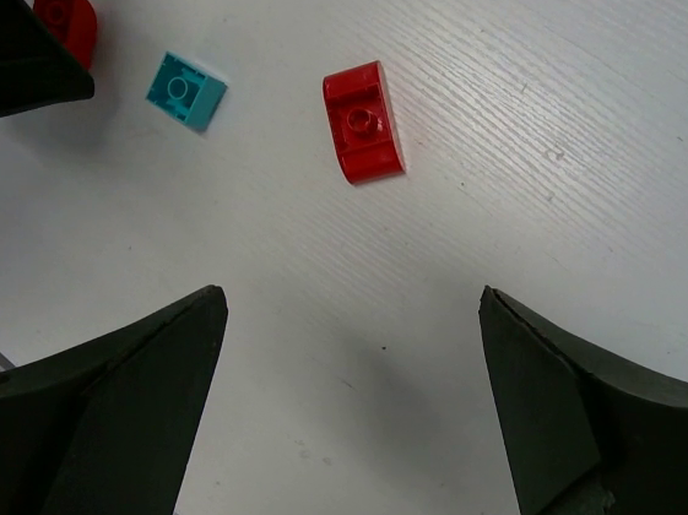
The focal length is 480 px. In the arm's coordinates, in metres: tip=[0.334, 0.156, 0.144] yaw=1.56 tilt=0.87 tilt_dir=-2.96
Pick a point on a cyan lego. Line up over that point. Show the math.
Cyan lego: pixel (184, 91)
Spot straight below the gripper: (412, 267)
Error right in the picture: about -0.137 m
Error up in the picture: about 0.106 m
Picture right, in the arm's axes = (cos(yaw), sin(yaw)) = (cos(1.56), sin(1.56)) = (0.011, 1.000)
Picture up, in the arm's axes = (-sin(yaw), cos(yaw)) = (-1.000, 0.011)
Move = error right * picture right + error up * picture up = -0.137 * (0.011, 1.000) + 0.106 * (-1.000, 0.011) = (-0.108, -0.136) m
Target = tip + move = (0.334, 0.156) + (-0.108, -0.136) = (0.226, 0.020) m
Distance to move = sqrt((-0.108)^2 + (-0.136)^2) = 0.174 m
Lined up before the move (within 0.02 m)? 0.174 >= 0.02, so no
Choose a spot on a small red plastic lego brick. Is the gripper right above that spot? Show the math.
Small red plastic lego brick: pixel (356, 92)
Spot straight below the gripper: (412, 267)
Error right in the picture: about -0.026 m
Error up in the picture: about 0.094 m
Picture right, in the arm's axes = (cos(yaw), sin(yaw)) = (cos(1.56), sin(1.56)) = (0.011, 1.000)
Picture up, in the arm's axes = (-sin(yaw), cos(yaw)) = (-1.000, 0.011)
Move = error right * picture right + error up * picture up = -0.026 * (0.011, 1.000) + 0.094 * (-1.000, 0.011) = (-0.094, -0.025) m
Target = tip + move = (0.334, 0.156) + (-0.094, -0.025) = (0.240, 0.131) m
Distance to move = sqrt((-0.094)^2 + (-0.025)^2) = 0.097 m
Lined up (within 0.02 m)? 0.097 >= 0.02, so no
